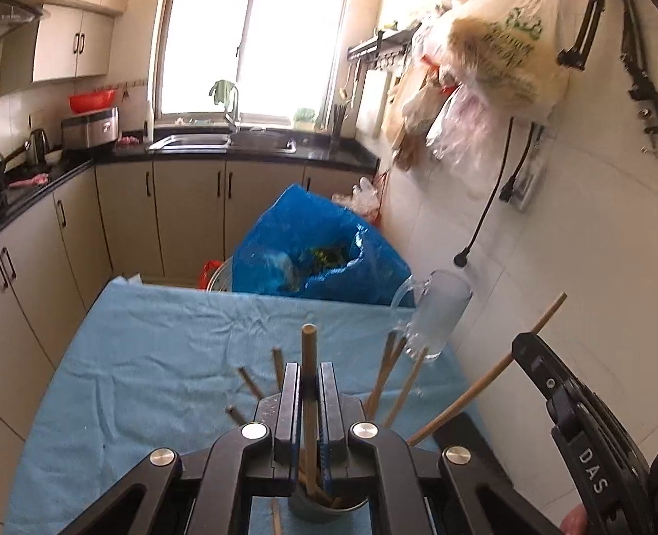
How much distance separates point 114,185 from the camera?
1.197 m

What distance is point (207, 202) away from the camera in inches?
53.26

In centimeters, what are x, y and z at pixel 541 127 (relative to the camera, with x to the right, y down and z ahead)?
(41.9, -28.4, 43.0)

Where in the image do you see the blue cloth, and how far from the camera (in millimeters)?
[142,368], 369 millimeters

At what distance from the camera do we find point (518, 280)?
0.516m

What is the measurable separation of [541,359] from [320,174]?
4.419 ft

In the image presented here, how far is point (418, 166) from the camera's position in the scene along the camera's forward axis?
97.0 centimetres

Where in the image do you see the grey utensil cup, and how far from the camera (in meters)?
(327,509), 0.197 meters

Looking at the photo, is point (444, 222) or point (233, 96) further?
point (233, 96)

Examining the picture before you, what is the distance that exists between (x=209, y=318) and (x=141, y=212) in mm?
1183

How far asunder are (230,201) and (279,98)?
84.0 cm

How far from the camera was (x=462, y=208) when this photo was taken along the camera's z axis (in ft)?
2.376

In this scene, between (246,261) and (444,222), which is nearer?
(246,261)

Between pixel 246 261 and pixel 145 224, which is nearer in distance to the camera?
pixel 246 261

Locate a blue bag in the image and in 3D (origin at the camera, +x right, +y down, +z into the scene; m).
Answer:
(312,246), at (-0.045, -0.059, 0.846)

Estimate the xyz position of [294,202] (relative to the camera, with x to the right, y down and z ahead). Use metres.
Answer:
(-0.086, -0.167, 0.748)

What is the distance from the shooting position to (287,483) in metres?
0.060

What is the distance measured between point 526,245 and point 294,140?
4.905 feet

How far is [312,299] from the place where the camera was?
63.8 cm

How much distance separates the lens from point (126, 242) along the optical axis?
1390 mm
